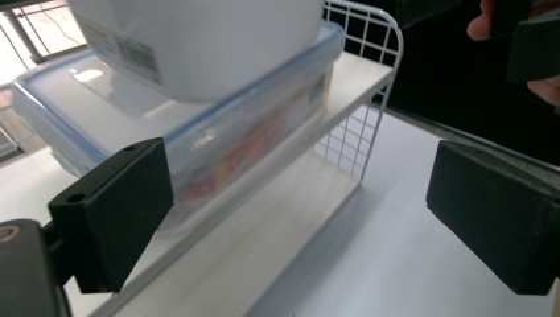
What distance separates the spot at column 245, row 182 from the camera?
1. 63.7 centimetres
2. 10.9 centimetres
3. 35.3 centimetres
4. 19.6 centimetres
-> 4
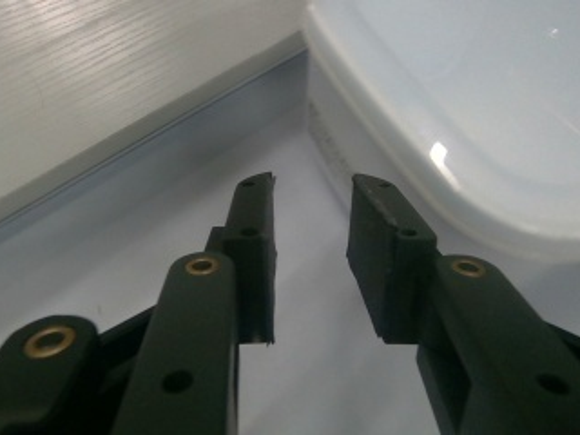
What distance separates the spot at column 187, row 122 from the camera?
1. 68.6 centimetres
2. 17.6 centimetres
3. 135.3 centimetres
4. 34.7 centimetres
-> 2
